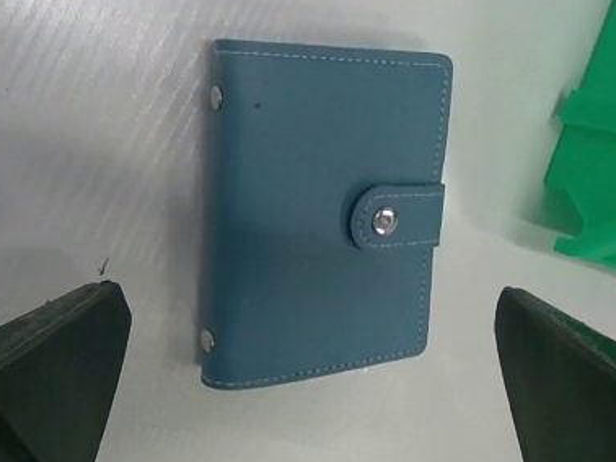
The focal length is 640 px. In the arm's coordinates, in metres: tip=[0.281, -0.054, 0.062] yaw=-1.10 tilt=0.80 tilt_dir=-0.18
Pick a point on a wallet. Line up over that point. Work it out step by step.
Wallet: pixel (330, 136)
Where the gripper would land: (231, 242)
Error right in the picture ≈ 0.031 m
Error up in the picture ≈ 0.028 m
Picture right, in the arm's axes = (cos(yaw), sin(yaw)) = (cos(-1.10), sin(-1.10)) = (0.454, -0.891)
Picture up, in the arm's axes = (-sin(yaw), cos(yaw)) = (0.891, 0.454)
Move = error right · picture right + error up · picture up = 0.031 · (0.454, -0.891) + 0.028 · (0.891, 0.454) = (0.039, -0.015) m
Goal = tip + move = (0.281, -0.054) + (0.039, -0.015) = (0.320, -0.069) m
Distance to move = √(0.039² + (-0.015)²) = 0.042 m
Lined up already (within 0.02 m)? 0.042 ≥ 0.02, so no
